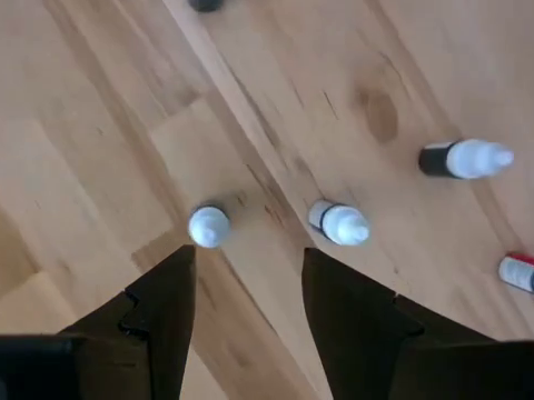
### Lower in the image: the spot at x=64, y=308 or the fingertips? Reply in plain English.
In the image, the spot at x=64, y=308 appears lower than the fingertips.

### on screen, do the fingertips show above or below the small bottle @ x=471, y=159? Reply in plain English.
The fingertips appear below the small bottle @ x=471, y=159 in the camera image.

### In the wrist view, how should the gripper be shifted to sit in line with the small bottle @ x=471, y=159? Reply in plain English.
Depth aside, aligning with the small bottle @ x=471, y=159 needs a move of 0.098 m to the right and 0.020 m up.

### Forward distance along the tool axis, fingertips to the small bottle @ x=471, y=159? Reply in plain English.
In the pointing direction, the distance still to close between the jaws and the small bottle @ x=471, y=159 is 0.056 m.

